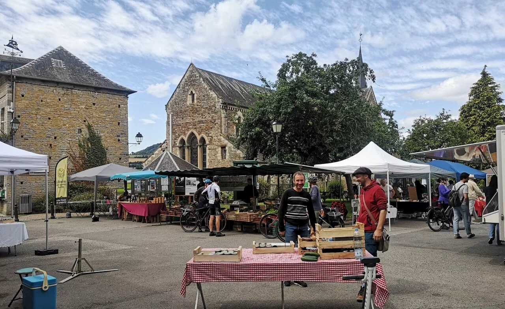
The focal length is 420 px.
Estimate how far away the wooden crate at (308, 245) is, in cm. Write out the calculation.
Endpoints: (297, 245), (316, 245)
Physical size ≈ 22.6 cm
Size in the image = 316 − 297 = 19 px
Distance from the camera = focal length × physical size ÷ size in the image = 420 × 22.6 ÷ 19 = 499.6 cm
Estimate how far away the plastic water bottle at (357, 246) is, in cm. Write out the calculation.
Endpoints: (357, 227), (359, 259)
Physical size ≈ 34.1 cm
Size in the image = √((359 − 357)² + (259 − 227)²) = 32 px
Distance from the camera = focal length × physical size ÷ size in the image = 420 × 34.1 ÷ 32 = 447.6 cm
